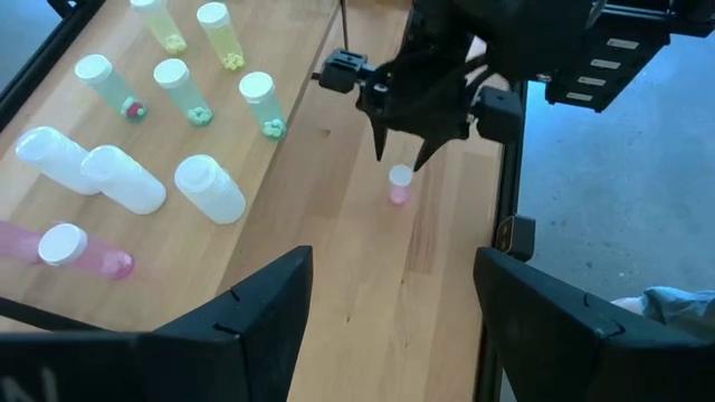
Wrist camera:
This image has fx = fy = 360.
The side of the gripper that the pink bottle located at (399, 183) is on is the right.
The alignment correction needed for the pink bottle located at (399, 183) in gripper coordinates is 0.03 meters to the right and 0.06 meters down.
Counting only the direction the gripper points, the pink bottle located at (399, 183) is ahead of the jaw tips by 0.30 meters.
